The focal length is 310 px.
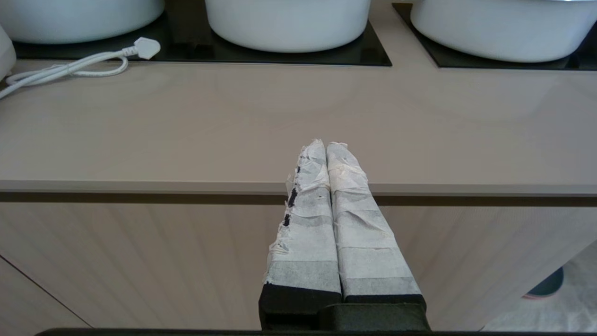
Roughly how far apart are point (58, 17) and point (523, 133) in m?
0.708

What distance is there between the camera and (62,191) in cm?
33.7

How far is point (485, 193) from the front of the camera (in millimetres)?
345

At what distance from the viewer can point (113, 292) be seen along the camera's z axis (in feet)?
1.621

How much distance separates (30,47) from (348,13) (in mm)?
535

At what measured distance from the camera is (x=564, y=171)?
0.350 meters

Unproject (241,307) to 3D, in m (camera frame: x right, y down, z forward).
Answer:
(-0.100, 0.246, 0.542)

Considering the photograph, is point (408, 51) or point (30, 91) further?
point (408, 51)

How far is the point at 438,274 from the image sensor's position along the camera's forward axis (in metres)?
0.462

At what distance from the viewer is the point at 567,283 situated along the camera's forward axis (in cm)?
69.1

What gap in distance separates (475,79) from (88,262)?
25.35 inches

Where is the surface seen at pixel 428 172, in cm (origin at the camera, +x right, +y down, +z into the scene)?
(14.5, 0.5, 34.5)

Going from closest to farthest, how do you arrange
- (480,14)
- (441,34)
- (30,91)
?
1. (30,91)
2. (480,14)
3. (441,34)

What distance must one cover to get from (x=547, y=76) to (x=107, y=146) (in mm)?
664

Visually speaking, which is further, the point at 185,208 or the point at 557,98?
the point at 557,98

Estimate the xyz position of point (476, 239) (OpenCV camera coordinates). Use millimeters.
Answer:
(231, 93, 398)

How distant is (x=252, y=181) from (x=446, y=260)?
11.81 inches

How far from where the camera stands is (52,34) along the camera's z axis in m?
0.510

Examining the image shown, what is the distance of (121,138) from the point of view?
1.221 feet

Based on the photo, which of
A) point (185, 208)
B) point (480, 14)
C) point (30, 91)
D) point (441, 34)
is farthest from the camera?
point (441, 34)

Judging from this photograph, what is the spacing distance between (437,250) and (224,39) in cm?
48.9

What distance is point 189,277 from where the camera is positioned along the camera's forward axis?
0.458 meters

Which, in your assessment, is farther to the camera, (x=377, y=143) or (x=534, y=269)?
(x=534, y=269)
